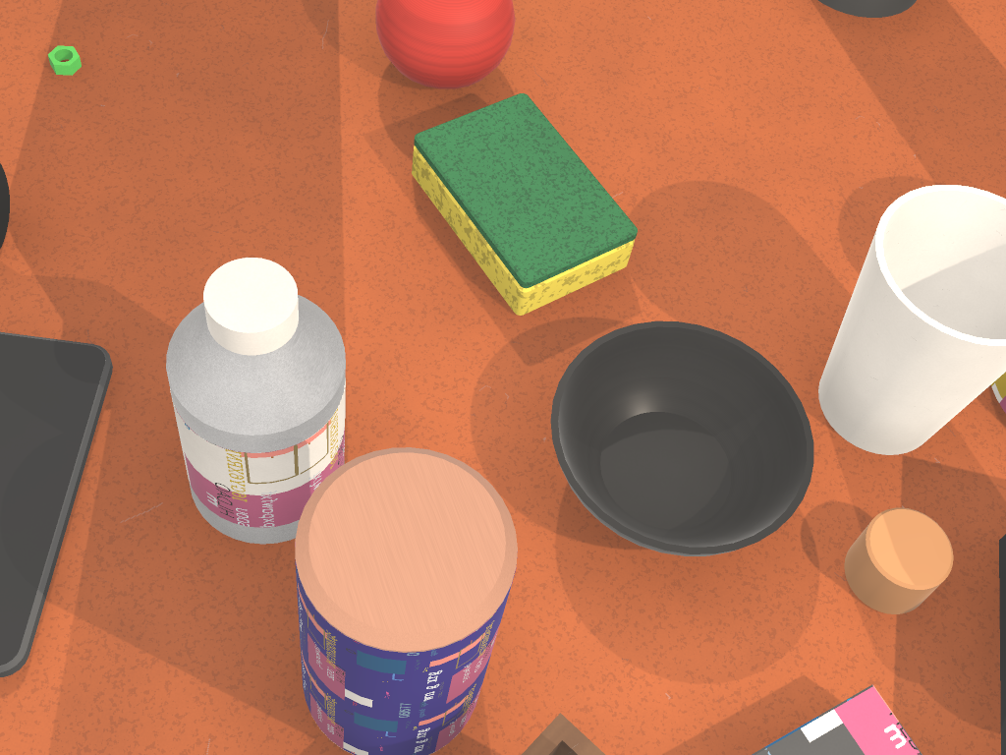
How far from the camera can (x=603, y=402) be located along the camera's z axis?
543mm

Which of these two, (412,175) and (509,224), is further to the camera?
(412,175)

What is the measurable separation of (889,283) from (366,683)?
0.24m

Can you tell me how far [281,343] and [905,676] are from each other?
276mm

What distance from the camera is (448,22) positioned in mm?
596

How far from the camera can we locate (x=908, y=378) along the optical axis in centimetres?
50.1

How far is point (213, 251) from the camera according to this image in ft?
1.89

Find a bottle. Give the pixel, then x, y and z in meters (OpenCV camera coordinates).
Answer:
(257,400), at (-0.081, 0.008, 0.428)

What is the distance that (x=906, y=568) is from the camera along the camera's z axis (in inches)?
19.66

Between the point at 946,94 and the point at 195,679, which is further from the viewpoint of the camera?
the point at 946,94

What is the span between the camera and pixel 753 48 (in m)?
0.69

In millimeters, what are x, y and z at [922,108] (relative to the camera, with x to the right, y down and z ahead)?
(220, -141, 676)

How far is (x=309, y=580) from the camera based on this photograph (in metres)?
0.37

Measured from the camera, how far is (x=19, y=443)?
0.51 metres

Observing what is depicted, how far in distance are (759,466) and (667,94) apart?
0.22 metres

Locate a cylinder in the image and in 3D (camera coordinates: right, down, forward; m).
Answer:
[898, 560], at (0.154, 0.071, 0.501)

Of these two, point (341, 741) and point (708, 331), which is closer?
point (341, 741)

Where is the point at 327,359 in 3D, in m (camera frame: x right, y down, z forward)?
(-0.060, -0.006, 0.442)

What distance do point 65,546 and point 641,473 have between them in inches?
9.07
